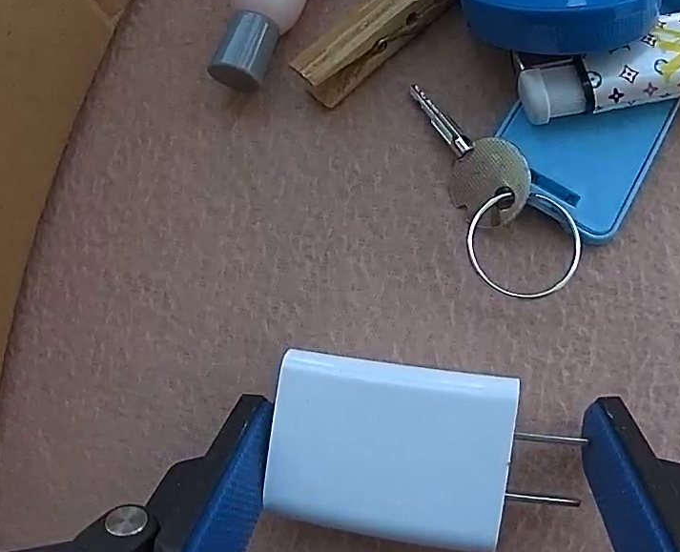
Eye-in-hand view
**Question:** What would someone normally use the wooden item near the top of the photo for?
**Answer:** It is normally used to pin laundry to a clothesline.

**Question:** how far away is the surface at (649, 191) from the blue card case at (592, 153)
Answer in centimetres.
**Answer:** 1.7 cm

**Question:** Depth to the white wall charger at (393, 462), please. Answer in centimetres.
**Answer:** 10.4 cm

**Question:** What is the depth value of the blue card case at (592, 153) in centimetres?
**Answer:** 12.7 cm

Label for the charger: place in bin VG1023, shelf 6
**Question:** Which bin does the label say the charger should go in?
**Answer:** Bin VG1023

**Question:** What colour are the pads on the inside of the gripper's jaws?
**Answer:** Blue

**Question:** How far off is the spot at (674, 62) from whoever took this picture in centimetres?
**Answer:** 11.5 cm

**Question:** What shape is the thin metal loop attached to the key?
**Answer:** A round ring

